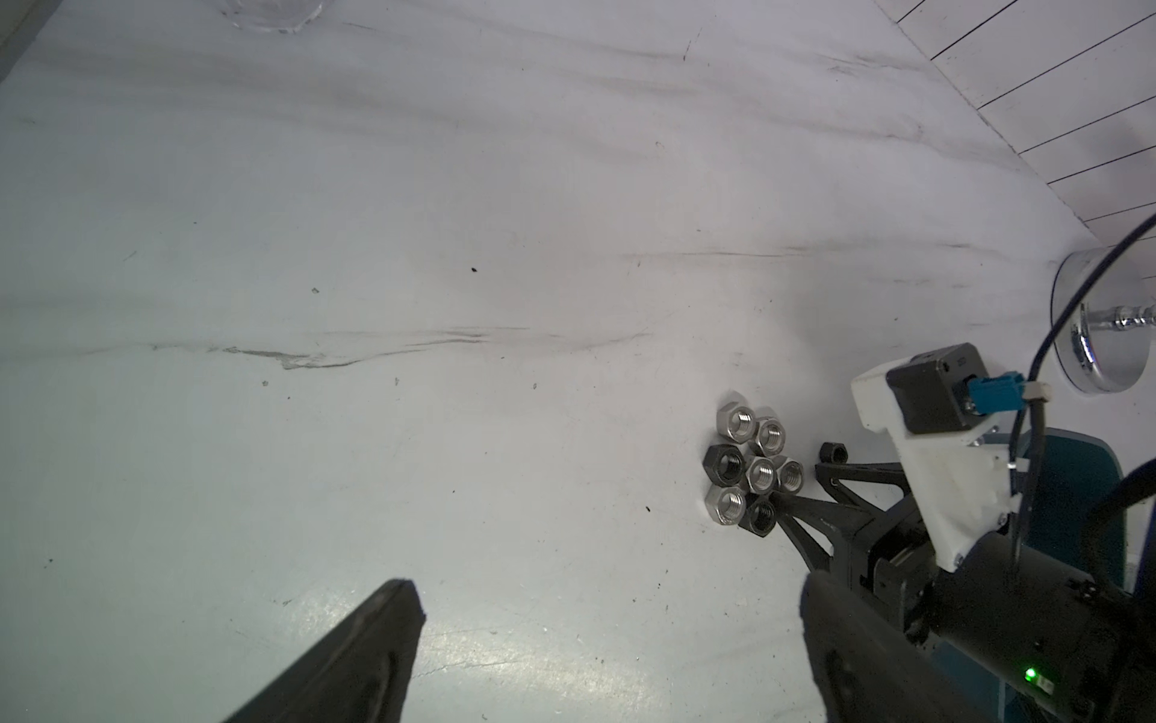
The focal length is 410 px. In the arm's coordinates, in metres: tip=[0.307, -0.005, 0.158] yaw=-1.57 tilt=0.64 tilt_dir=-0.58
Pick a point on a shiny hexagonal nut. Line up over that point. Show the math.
Shiny hexagonal nut: at (724, 498)
Where the gripper would land: (499, 474)
Gap right in the image ≈ 0.150 m
Gap up in the image ≈ -0.026 m
Image right, in the arm's axes = (cos(yaw), sin(yaw)) = (cos(-1.57), sin(-1.57)) = (0.001, -1.000)
Image up, in the arm's axes = (-sin(yaw), cos(yaw)) = (1.000, 0.001)
Move = gap right × image right + gap up × image up = 0.150 × (0.001, -1.000) + (-0.026) × (1.000, 0.001) = (-0.026, -0.150) m
Target = tip + move = (0.307, -0.005) + (-0.026, -0.150) = (0.281, -0.155) m
Length of the move = √((-0.026)² + (-0.150)²) = 0.152 m
Lined up already (within 0.02 m)? 0.152 ≥ 0.02, so no
